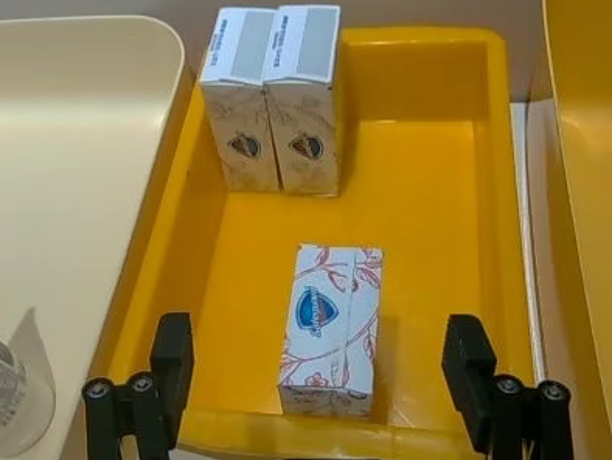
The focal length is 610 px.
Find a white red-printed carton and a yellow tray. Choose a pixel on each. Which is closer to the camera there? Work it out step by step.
White red-printed carton: at (333, 319), depth: about 23.3 cm
Yellow tray: at (426, 198), depth: about 37.8 cm
Depths: 23.3 < 37.8
Closer to the camera: white red-printed carton
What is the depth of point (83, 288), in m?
0.384
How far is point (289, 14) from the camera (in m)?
0.336
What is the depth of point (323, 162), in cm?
35.7
